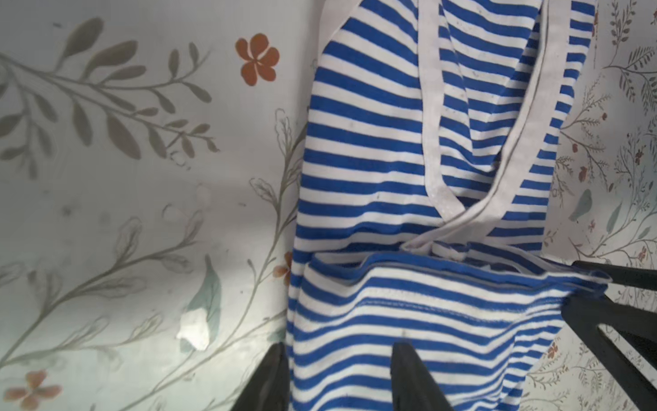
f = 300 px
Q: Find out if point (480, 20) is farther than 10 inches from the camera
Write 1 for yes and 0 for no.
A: 0
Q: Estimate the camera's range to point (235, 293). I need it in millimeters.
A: 123 millimeters
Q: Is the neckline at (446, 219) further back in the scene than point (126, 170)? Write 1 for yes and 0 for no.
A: 1
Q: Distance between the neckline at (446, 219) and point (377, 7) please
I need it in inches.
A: 3.8 inches
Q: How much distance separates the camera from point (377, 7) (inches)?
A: 4.4 inches
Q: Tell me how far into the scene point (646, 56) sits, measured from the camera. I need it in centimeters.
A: 22.8 centimeters
